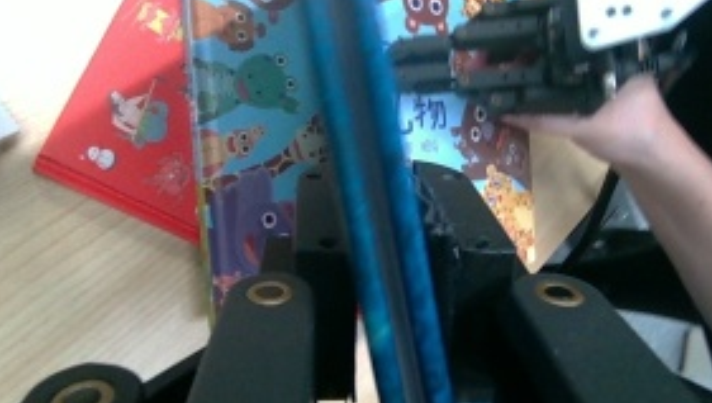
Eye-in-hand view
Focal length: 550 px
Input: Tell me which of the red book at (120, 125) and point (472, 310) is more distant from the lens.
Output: red book at (120, 125)
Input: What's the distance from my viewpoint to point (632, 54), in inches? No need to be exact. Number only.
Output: 12
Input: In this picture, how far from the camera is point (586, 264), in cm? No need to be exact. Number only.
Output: 53
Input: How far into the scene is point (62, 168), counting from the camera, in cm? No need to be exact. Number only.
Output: 26
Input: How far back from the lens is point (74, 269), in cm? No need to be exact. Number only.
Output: 27
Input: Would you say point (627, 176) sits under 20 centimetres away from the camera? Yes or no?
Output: No.
